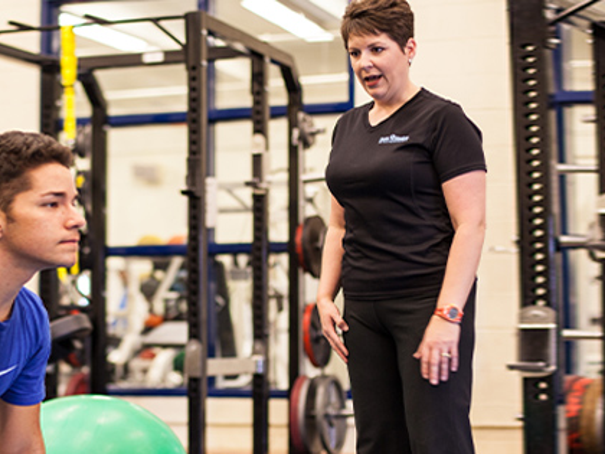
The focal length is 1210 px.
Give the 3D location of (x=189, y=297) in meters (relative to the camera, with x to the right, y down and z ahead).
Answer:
(-0.36, 0.22, 3.85)

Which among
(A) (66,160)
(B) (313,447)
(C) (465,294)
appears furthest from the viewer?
(B) (313,447)

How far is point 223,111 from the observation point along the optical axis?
216 inches

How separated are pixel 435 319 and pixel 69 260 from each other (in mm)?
722

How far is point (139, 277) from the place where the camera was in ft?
21.3

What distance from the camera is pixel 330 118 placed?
6.06 m

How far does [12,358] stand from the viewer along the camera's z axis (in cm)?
180

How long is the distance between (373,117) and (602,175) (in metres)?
1.00

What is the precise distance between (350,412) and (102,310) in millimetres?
1037

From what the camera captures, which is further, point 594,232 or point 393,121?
point 594,232

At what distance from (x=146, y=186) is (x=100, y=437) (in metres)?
4.57

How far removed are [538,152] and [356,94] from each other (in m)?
2.50

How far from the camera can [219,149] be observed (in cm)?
630

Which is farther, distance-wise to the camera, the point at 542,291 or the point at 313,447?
the point at 313,447

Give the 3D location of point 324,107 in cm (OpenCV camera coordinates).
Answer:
(10, -53, 545)

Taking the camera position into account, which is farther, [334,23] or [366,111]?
[334,23]

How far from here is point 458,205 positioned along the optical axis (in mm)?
2196

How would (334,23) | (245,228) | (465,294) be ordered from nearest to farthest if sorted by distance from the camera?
(465,294)
(334,23)
(245,228)

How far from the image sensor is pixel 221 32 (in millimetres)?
3953

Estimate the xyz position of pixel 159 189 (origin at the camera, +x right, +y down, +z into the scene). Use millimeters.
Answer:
(-876, -230, 7406)

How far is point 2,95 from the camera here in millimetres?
5597

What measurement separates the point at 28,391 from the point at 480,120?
10.8 feet

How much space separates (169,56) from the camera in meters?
4.29
